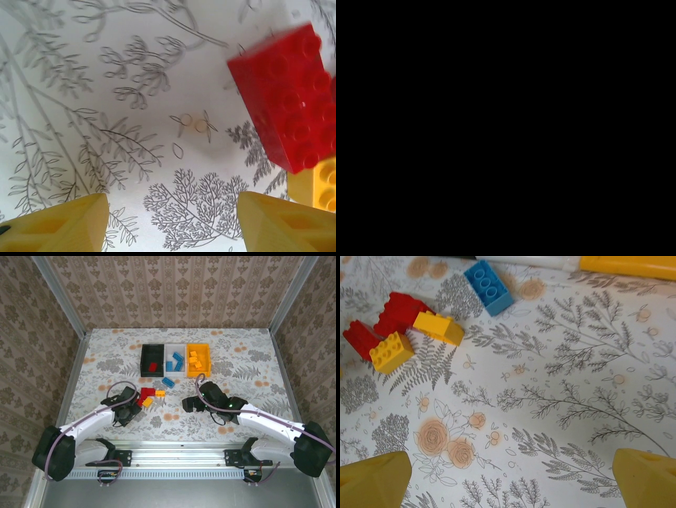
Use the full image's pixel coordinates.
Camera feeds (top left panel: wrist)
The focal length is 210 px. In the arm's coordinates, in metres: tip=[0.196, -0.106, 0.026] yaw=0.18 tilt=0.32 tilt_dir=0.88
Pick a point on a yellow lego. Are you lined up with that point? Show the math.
Yellow lego: pixel (315, 186)
Going straight down, the gripper lands at: (166, 184)
Offset right in the picture ≈ 0.075 m
Offset up in the picture ≈ 0.000 m
Picture right, in the arm's axes = (cos(yaw), sin(yaw)) = (cos(0.18), sin(0.18)) = (0.984, 0.179)
Picture up, in the arm's axes = (-sin(yaw), cos(yaw)) = (-0.179, 0.984)
Move = offset right × picture right + offset up × picture up = 0.075 × (0.984, 0.179) + 0.000 × (-0.179, 0.984) = (0.074, 0.013) m
Target = tip + move = (0.196, -0.106) + (0.074, 0.013) = (0.270, -0.093) m
Distance to move = √(0.074² + 0.013²) = 0.075 m
Lined up (within 0.02 m)? 0.075 ≥ 0.02, so no
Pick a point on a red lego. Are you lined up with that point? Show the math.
Red lego: pixel (283, 100)
Going straight down, the gripper lands at: (166, 184)
Offset right in the picture ≈ 0.048 m
Offset up in the picture ≈ 0.045 m
Picture right, in the arm's axes = (cos(yaw), sin(yaw)) = (cos(0.18), sin(0.18)) = (0.984, 0.179)
Picture up, in the arm's axes = (-sin(yaw), cos(yaw)) = (-0.179, 0.984)
Move = offset right × picture right + offset up × picture up = 0.048 × (0.984, 0.179) + 0.045 × (-0.179, 0.984) = (0.039, 0.053) m
Target = tip + move = (0.196, -0.106) + (0.039, 0.053) = (0.235, -0.053) m
Distance to move = √(0.039² + 0.053²) = 0.066 m
Lined up (within 0.02 m)? 0.066 ≥ 0.02, so no
